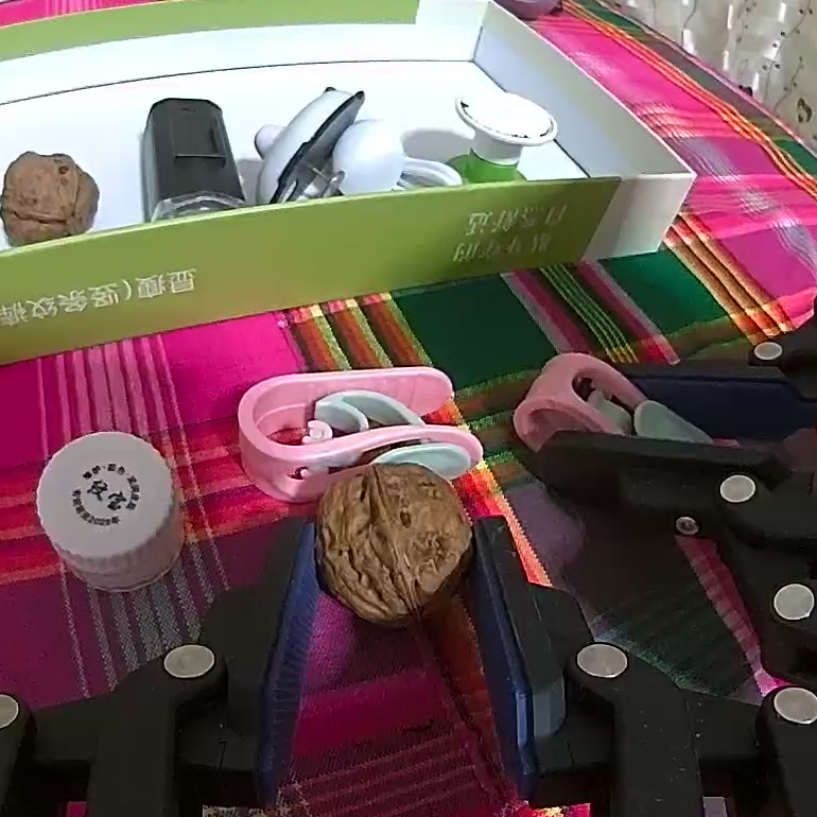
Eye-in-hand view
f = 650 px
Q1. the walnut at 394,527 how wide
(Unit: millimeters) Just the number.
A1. 26

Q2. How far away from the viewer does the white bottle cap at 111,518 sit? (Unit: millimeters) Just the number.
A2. 106

